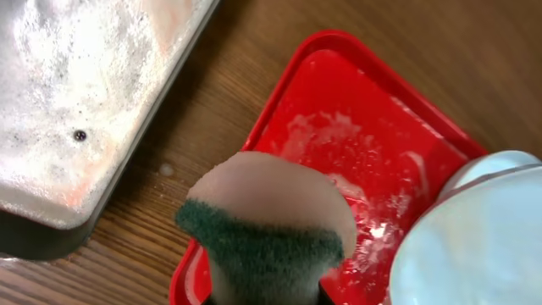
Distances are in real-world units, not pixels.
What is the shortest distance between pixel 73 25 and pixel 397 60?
294mm

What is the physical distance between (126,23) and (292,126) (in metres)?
0.16

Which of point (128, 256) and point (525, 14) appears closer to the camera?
point (128, 256)

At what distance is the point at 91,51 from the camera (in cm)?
19.7

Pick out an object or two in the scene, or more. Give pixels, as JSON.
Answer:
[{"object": "green-and-beige sponge", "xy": [267, 224]}]

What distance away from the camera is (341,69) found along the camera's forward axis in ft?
0.88

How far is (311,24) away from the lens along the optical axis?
257 millimetres

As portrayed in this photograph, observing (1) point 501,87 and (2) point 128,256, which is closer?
(2) point 128,256

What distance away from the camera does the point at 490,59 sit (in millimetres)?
342

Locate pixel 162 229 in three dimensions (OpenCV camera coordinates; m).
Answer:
(-0.092, 0.063, 0.229)

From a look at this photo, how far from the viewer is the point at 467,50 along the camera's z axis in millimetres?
328

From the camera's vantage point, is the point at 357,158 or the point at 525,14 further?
the point at 525,14

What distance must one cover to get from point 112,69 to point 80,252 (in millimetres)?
143

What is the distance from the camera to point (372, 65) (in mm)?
269

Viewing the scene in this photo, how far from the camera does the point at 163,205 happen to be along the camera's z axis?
228 millimetres

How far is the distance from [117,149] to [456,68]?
0.37 meters

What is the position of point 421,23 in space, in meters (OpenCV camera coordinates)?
(0.165, -0.144, 0.301)

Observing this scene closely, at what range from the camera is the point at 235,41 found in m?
0.23
